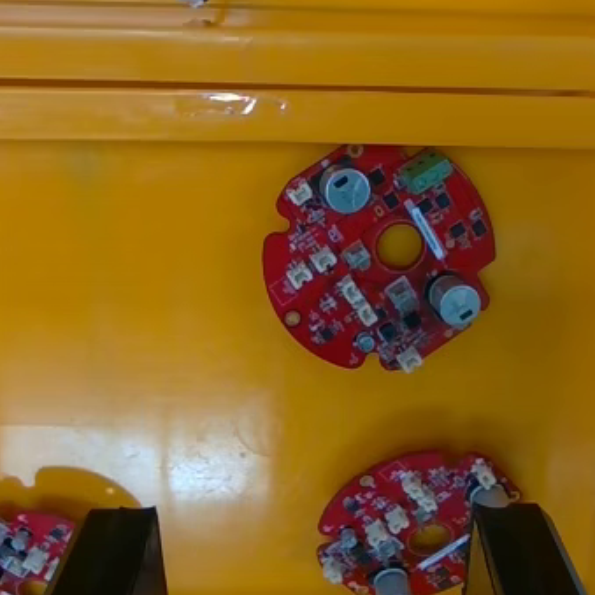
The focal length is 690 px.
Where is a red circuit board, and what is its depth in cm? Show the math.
Position in the image: (309, 276)
Opposite edges: (263, 250), (486, 263)
Apparent span = √((486 − 263)² + (263 − 250)²) = 223 px
True span ≈ 8.8 cm
Depth = focal length × true span / apparent span = 690 × 8.8 / 223 = 27.2 cm
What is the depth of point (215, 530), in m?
0.314
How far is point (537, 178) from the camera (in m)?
0.269
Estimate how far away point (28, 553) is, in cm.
29.6
